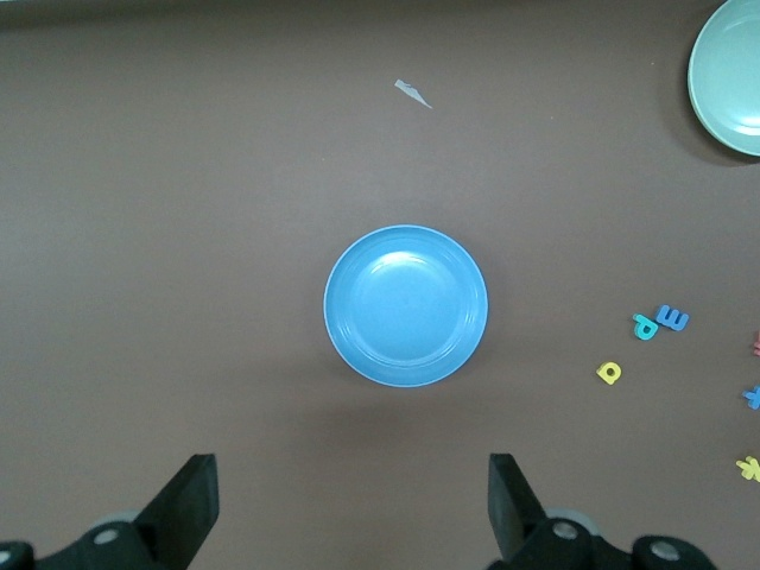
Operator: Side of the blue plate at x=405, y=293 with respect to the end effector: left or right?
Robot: Right
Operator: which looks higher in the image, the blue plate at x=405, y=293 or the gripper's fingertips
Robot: The blue plate at x=405, y=293
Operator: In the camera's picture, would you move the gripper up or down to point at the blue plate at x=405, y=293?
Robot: Up
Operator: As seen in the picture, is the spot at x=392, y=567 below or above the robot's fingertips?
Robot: Below
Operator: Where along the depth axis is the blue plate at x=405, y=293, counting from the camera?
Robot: ~0.573m
